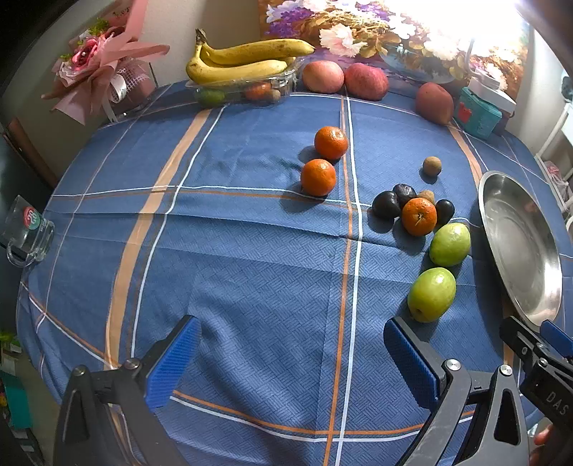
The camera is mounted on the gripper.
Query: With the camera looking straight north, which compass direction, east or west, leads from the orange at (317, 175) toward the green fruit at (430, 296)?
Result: east
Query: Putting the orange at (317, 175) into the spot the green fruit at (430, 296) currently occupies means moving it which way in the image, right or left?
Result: right
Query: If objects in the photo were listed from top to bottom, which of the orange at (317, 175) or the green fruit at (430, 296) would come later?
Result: the green fruit
